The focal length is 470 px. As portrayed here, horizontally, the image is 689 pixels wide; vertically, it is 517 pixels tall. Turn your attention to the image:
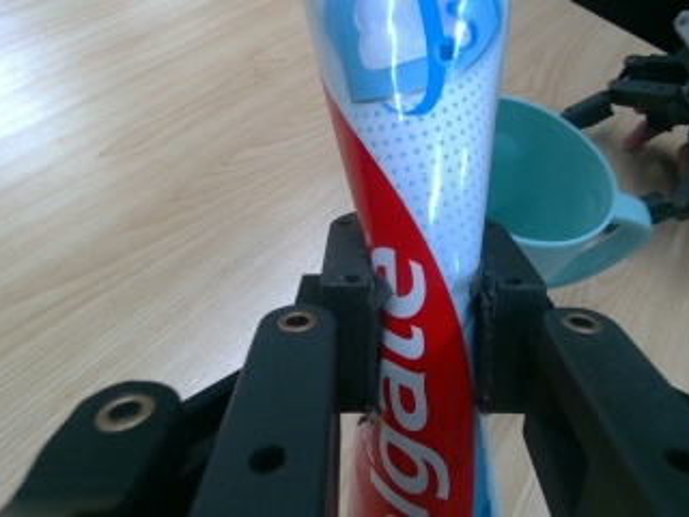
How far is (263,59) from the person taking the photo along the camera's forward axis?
367 millimetres

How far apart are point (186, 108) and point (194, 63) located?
4.9 centimetres

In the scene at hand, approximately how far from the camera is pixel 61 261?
0.256 m

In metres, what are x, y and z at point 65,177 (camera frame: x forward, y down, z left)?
(0.285, -0.047, 0.161)

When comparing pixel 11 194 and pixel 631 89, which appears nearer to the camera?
pixel 11 194

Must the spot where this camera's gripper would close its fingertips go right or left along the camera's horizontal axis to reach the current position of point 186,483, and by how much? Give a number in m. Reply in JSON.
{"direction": "left", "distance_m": 0.039}

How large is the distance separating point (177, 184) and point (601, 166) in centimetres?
23.5

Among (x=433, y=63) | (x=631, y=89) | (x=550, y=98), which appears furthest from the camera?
(x=550, y=98)

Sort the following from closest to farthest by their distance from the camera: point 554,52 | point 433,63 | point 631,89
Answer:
point 433,63 < point 631,89 < point 554,52

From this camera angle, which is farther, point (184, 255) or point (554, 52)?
point (554, 52)

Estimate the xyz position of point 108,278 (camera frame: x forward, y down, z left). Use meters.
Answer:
(0.254, 0.011, 0.122)

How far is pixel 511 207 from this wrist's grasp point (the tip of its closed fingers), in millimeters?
164

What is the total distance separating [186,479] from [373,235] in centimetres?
4.8

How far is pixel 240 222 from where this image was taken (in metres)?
0.283

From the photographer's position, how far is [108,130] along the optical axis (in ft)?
1.014

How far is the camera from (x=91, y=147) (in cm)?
30.0

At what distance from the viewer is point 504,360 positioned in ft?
0.268

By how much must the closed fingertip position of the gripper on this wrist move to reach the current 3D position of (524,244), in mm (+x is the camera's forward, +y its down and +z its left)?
(59, -13, -49)

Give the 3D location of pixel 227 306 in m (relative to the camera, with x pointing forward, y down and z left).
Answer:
(0.253, 0.026, 0.061)

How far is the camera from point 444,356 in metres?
0.084

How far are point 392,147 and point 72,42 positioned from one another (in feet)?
1.195

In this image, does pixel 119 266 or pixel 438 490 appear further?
pixel 119 266

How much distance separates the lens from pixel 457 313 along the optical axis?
0.277 ft

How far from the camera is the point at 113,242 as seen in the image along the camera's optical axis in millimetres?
266

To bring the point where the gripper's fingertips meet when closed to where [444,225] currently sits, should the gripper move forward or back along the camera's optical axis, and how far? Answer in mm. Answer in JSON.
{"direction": "back", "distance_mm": 31}

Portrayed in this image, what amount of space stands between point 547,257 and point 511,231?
0.267ft

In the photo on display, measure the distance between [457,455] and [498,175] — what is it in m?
0.192
